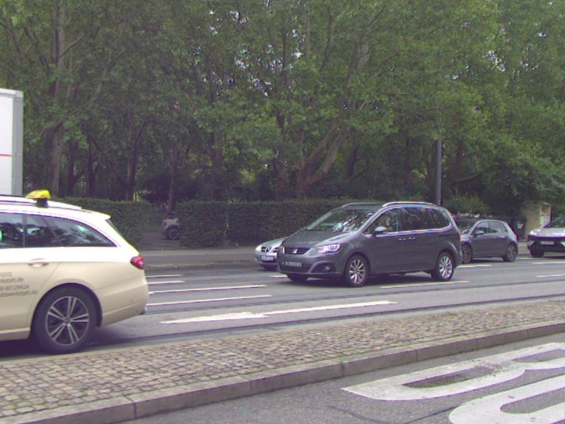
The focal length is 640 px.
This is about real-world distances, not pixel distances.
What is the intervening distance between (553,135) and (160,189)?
2585 cm

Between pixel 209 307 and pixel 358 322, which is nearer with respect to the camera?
pixel 358 322

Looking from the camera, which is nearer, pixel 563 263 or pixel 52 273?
pixel 52 273

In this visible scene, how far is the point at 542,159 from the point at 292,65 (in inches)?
898

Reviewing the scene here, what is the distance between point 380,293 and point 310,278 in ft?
8.35

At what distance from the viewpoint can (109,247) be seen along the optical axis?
21.5 ft

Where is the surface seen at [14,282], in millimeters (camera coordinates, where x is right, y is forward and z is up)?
(-2530, 5693, -651)

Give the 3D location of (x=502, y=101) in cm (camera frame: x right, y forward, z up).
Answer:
(1306, 4221, 651)

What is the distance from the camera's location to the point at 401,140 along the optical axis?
4391 centimetres

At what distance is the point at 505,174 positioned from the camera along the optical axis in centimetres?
3894

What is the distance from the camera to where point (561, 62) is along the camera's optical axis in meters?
48.2

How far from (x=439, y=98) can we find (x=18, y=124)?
20513mm

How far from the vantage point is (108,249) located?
6546mm

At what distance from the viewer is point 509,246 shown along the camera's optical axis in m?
24.2

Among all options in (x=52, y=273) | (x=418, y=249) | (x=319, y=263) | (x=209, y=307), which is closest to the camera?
(x=52, y=273)

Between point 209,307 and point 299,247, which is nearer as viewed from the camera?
point 209,307

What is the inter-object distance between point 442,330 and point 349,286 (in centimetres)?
482

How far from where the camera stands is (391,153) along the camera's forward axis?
38396mm

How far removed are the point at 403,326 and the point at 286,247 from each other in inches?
236

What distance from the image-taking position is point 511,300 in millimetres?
10380

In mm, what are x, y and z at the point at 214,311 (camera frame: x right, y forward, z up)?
(-945, 8668, -1310)

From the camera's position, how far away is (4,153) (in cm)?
1117

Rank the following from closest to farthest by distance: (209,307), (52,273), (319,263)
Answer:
(52,273) → (209,307) → (319,263)
